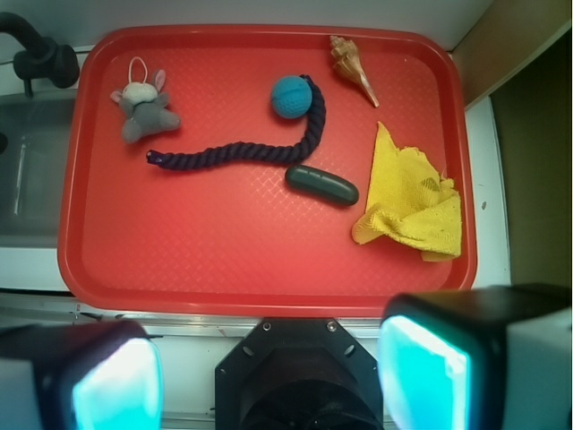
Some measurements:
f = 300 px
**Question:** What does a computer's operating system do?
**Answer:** It manages the computer's hardware and lets other programs run on it.

**Question:** Tell me how far into the scene the spot at (183, 121) sits, measured from the camera. (in metres) Reply in plain English.
**Answer:** Looks like 0.301 meters.

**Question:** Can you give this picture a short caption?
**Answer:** Assorted small objects on a tray

**Question:** How far is the spot at (354, 351) from where the picture was taken? (in metres) Reply in plain English.
**Answer:** 0.260 meters, roughly.

**Question:** What depth would a depth sensor at the camera report for the gray animal at pixel (144, 107)? (in metres) Reply in plain English.
**Answer:** It's about 0.276 meters away.

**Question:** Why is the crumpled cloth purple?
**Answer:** It's yellow, not purple.

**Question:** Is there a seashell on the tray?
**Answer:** Yes, there is a brownish spiral seashell on it.

